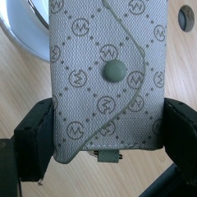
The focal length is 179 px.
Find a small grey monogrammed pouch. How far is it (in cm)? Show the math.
Pixel: (108, 77)
Opposite edges: (52, 81), (163, 81)
Apparent span = 163 - 52 = 111 px
Physical span: about 5.2 cm
Depth = focal length * physical span / apparent span = 179 * 5.2 / 111 = 8.4 cm
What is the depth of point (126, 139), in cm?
8.5
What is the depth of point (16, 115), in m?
0.213
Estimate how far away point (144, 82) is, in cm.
8.2
